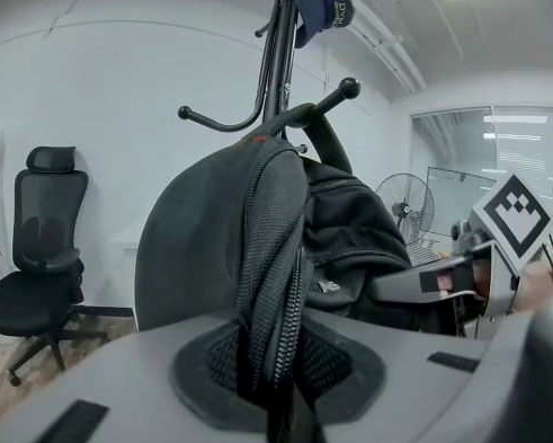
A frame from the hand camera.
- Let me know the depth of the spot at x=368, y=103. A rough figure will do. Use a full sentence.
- The spot at x=368, y=103 has a depth from the camera of 171 cm.
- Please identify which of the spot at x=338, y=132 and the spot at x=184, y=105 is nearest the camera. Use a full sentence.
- In this photo, of the spot at x=338, y=132 and the spot at x=184, y=105, the one closer to the camera is the spot at x=184, y=105.
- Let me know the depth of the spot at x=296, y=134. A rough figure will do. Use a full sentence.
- From the viewpoint of this photo, the spot at x=296, y=134 is 131 cm away.
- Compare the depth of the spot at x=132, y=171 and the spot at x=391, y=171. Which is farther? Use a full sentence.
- Comparing the spot at x=391, y=171 and the spot at x=132, y=171, the more distant object is the spot at x=391, y=171.
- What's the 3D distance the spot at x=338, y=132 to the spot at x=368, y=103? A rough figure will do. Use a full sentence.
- The distance of the spot at x=338, y=132 from the spot at x=368, y=103 is about 80 cm.
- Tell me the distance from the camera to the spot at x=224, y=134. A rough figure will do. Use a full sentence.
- The spot at x=224, y=134 sits 105 cm from the camera.
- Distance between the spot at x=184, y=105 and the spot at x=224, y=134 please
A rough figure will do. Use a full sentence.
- The 3D distance between the spot at x=184, y=105 and the spot at x=224, y=134 comes to 33 cm.
